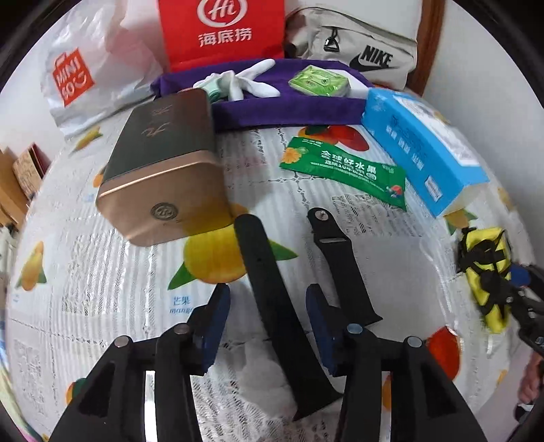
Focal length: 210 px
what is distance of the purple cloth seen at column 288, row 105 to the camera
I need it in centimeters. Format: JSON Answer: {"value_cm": 19}
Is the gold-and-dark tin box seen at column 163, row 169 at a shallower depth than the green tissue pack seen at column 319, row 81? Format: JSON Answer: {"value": true}
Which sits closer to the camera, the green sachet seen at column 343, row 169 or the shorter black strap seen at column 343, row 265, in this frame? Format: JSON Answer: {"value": "shorter black strap"}
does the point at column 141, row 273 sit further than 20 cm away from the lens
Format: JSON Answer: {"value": false}
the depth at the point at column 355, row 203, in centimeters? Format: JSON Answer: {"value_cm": 16}
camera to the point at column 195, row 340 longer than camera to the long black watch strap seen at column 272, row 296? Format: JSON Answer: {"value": false}
